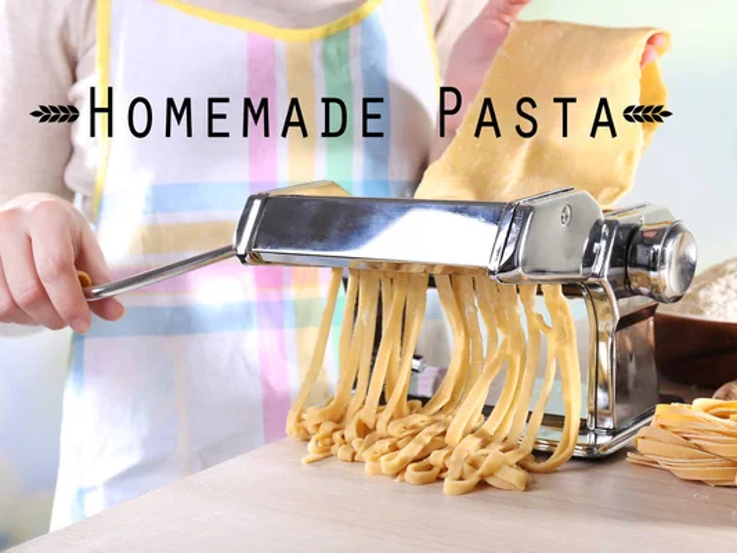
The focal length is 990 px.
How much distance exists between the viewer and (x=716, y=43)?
1.71 metres

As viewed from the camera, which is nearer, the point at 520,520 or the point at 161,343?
the point at 520,520

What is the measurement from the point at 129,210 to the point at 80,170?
3.5 inches

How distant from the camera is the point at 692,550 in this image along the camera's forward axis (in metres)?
0.56

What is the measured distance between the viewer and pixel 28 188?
102 cm

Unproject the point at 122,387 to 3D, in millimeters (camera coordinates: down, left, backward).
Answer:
(114, 252, -1010)

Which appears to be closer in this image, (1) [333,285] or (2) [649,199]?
(1) [333,285]

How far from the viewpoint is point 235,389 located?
1.02m

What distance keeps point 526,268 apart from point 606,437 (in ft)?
0.59

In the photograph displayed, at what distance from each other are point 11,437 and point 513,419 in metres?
1.32

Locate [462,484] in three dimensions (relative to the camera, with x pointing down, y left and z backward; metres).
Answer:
(0.14, -0.06, -0.65)

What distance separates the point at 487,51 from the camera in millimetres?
1060

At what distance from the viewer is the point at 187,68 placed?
3.35 feet

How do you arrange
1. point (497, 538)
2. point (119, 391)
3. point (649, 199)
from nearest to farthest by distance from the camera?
point (497, 538) → point (119, 391) → point (649, 199)

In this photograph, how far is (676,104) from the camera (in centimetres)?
176

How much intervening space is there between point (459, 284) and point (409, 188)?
38 cm

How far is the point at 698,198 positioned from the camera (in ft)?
5.77

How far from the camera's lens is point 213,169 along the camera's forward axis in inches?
40.1

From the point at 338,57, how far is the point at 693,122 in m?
0.91

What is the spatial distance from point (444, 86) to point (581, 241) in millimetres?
489

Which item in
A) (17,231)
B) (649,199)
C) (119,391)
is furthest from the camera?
(649,199)

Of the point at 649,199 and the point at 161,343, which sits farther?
the point at 649,199

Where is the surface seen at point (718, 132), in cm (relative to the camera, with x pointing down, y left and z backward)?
(-25, -61, -173)
